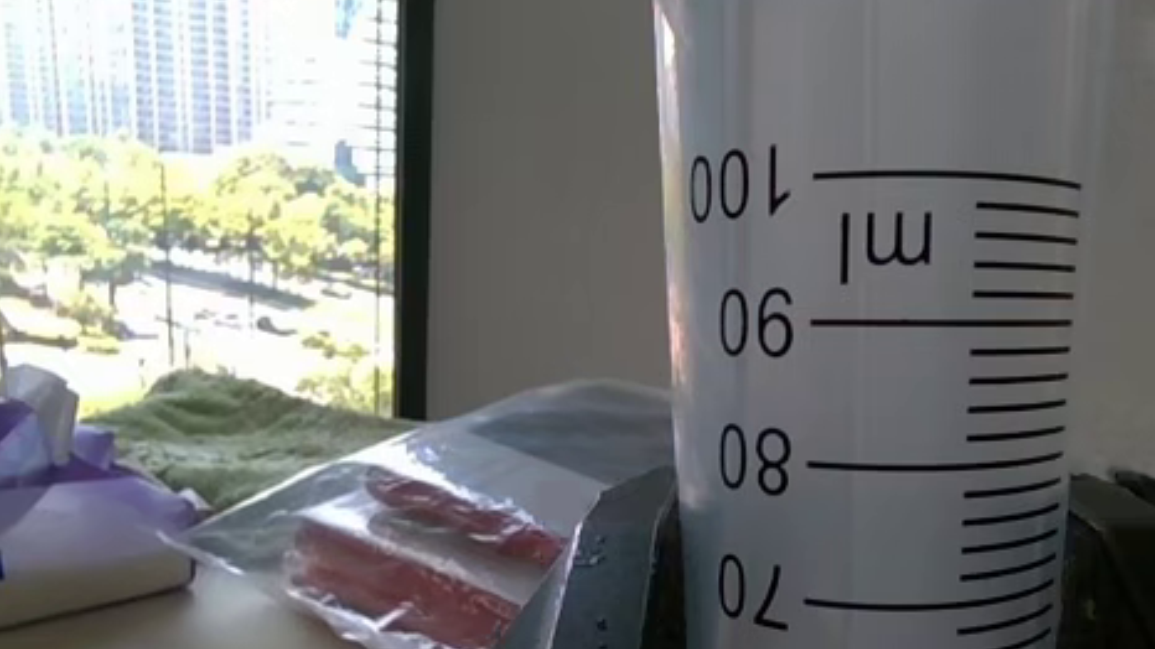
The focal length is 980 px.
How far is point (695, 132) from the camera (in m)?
0.071
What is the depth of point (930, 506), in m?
0.070
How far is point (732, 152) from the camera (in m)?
0.069
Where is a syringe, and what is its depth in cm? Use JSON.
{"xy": [873, 593], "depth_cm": 7.1}
